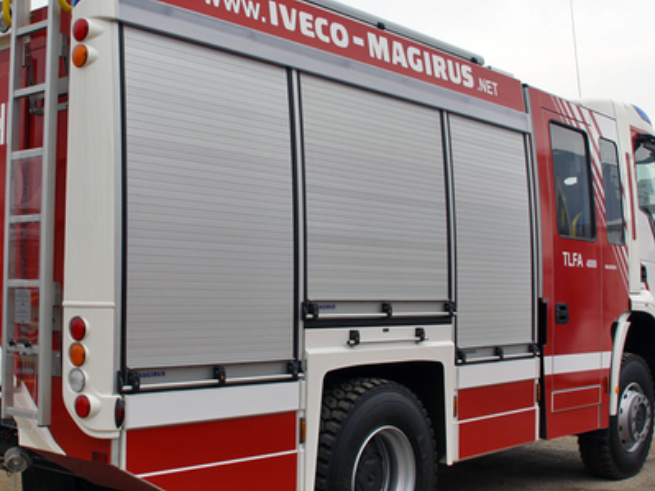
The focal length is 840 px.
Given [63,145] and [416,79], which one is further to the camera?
[416,79]

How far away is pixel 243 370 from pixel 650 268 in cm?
497

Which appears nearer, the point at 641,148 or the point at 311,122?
the point at 311,122

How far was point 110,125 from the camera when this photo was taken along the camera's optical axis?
11.3ft

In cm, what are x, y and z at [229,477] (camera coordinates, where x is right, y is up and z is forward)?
(-45, -107, 380)

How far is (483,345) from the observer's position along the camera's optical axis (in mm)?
5502

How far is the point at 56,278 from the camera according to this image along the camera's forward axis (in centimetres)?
365

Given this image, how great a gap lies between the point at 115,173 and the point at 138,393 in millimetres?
926

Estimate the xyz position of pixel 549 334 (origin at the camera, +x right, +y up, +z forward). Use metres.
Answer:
(1.58, -0.64, 6.15)

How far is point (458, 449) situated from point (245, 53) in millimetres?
2760

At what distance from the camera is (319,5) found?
476cm

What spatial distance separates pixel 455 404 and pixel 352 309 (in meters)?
1.12

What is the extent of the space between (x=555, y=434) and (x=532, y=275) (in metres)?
1.18

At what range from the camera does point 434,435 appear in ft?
16.8

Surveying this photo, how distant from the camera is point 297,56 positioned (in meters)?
4.38

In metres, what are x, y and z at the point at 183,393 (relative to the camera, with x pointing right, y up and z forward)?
(-0.63, -0.65, 3.62)

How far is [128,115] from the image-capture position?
11.6 feet

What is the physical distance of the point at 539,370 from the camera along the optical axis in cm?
604

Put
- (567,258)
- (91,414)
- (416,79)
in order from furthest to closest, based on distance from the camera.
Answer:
(567,258), (416,79), (91,414)

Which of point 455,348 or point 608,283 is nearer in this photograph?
point 455,348

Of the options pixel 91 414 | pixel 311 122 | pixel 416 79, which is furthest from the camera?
pixel 416 79

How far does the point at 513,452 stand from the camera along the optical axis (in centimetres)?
865

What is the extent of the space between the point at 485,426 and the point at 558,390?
1.02 m
